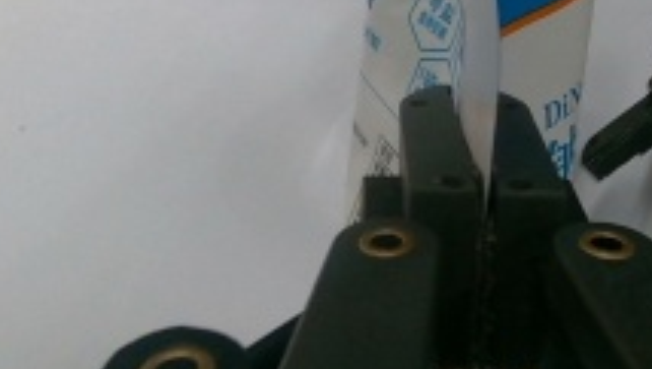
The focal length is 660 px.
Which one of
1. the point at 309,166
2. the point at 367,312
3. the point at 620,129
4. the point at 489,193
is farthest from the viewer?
the point at 309,166

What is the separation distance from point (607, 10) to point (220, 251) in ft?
0.900

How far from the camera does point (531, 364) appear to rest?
88 mm

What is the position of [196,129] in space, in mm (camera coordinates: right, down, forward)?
(-64, -28, 345)

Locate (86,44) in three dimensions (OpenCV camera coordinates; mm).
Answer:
(-132, -79, 386)

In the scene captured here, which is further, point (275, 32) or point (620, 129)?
point (275, 32)

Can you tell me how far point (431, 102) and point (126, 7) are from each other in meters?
0.326

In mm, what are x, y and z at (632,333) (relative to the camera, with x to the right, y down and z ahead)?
(29, 14, 61)

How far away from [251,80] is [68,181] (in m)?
0.103

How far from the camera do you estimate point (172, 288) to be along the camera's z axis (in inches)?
11.57

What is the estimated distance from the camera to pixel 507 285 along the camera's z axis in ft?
0.282

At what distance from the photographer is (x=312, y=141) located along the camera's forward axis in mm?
338

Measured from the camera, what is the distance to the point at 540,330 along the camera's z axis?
85 millimetres

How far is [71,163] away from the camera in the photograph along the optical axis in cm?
33.7

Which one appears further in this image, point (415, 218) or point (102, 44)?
point (102, 44)

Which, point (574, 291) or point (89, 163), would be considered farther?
point (89, 163)

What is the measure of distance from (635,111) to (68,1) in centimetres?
32.6

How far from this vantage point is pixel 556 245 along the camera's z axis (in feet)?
0.248

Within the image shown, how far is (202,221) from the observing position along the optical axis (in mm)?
313

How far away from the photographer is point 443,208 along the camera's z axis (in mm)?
85

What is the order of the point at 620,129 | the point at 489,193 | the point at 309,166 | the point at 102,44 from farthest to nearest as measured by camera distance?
the point at 102,44
the point at 309,166
the point at 620,129
the point at 489,193

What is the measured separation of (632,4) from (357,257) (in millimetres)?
389

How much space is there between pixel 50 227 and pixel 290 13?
0.178 metres
